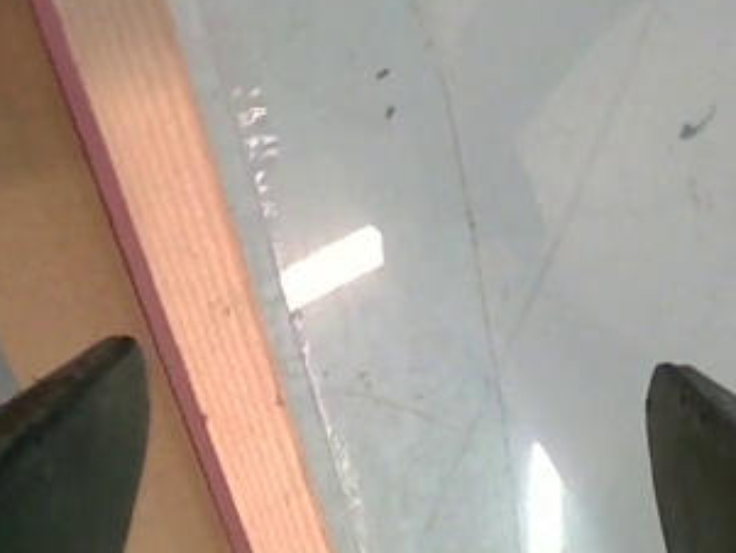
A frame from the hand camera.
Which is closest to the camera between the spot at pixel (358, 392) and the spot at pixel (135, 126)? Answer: spot at pixel (135, 126)
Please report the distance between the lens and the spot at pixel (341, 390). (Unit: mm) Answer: 228
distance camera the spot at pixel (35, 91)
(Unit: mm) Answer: 168
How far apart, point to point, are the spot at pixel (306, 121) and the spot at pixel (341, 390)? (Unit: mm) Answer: 61
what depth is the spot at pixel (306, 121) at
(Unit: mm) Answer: 199
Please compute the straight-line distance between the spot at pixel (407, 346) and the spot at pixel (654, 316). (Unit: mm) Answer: 80
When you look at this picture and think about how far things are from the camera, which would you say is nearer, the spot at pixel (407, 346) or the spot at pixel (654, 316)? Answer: spot at pixel (407, 346)
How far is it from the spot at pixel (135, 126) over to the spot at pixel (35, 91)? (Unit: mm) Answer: 17
